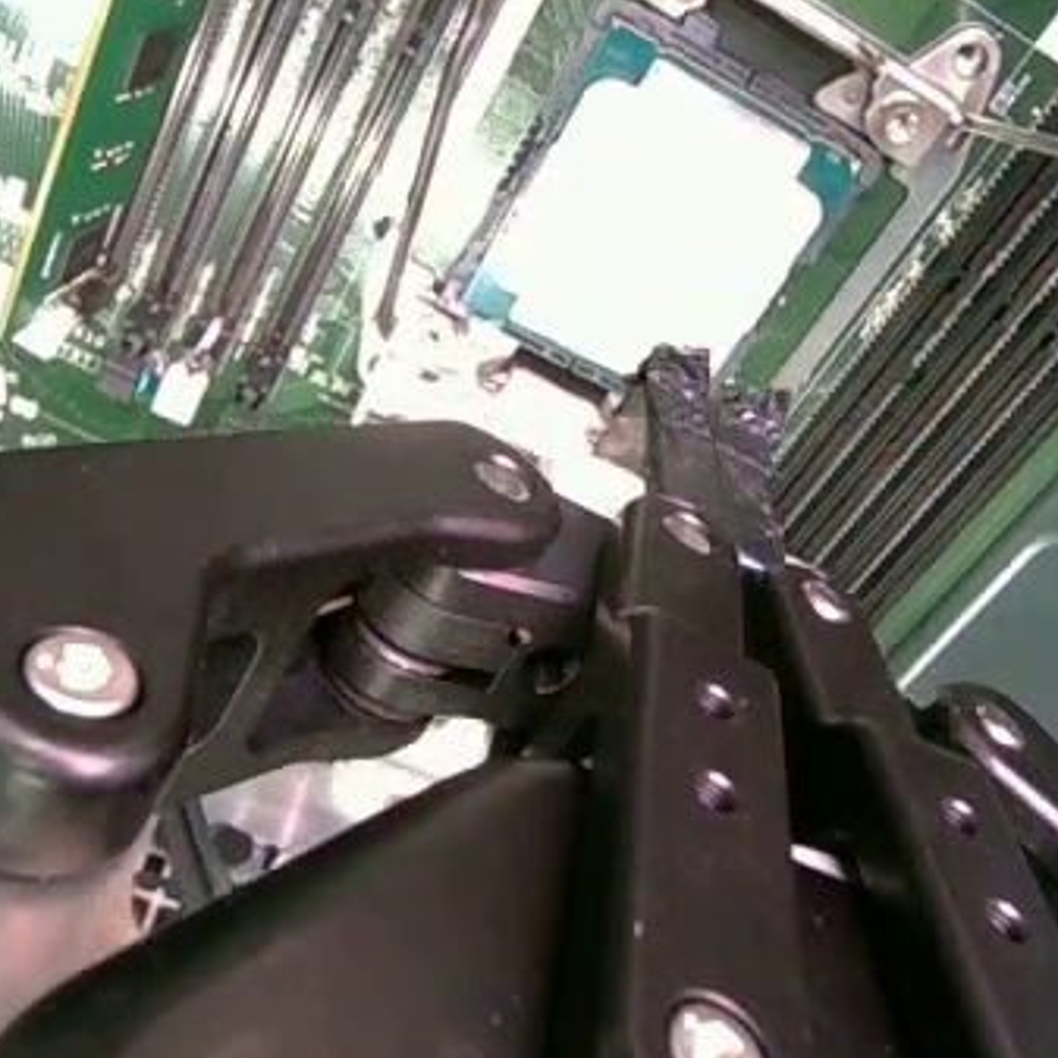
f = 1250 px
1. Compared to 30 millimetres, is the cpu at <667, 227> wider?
yes
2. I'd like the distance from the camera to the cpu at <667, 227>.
The cpu at <667, 227> sits about 19.9 centimetres away.
